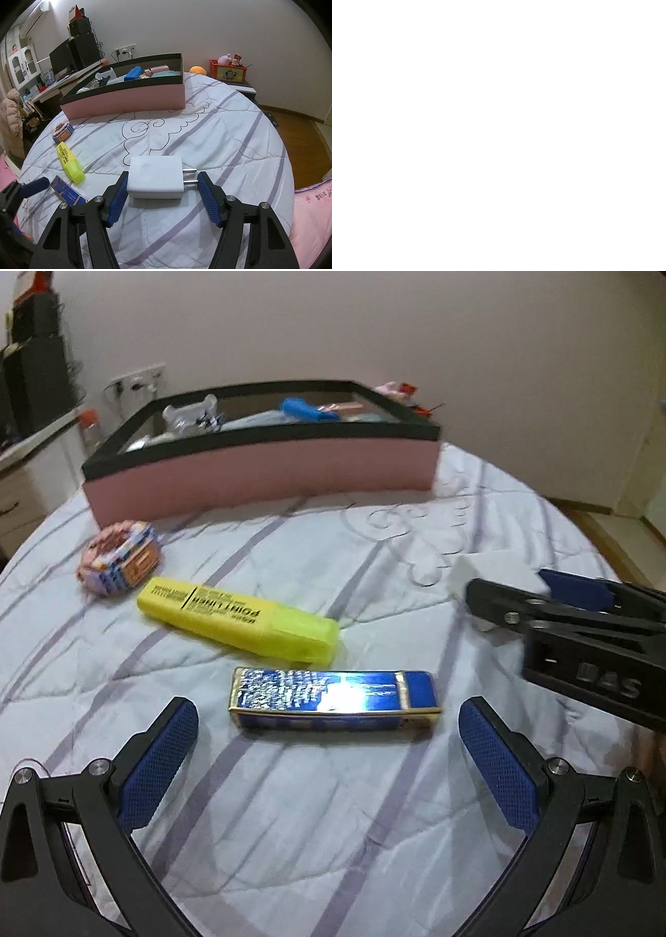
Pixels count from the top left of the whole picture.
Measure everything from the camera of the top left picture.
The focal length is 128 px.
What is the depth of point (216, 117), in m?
0.174
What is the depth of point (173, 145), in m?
0.150
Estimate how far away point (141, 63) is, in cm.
34.3
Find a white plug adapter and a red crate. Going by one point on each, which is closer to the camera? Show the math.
White plug adapter: pixel (155, 177), depth ≈ 10.5 cm
Red crate: pixel (228, 71), depth ≈ 88.2 cm
Depths: 10.5 < 88.2
Answer: white plug adapter
